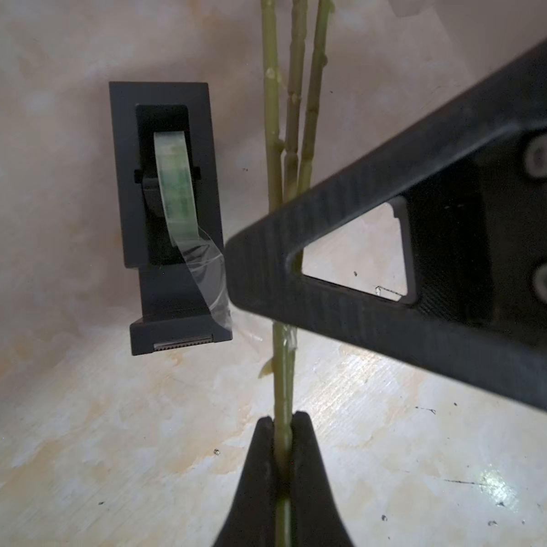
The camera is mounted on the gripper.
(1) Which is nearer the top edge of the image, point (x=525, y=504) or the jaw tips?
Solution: the jaw tips
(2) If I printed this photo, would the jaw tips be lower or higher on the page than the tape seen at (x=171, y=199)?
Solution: lower
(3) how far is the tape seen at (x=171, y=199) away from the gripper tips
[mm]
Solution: 92 mm
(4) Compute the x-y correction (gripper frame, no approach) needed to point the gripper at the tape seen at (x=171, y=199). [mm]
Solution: 43 mm left / 53 mm up
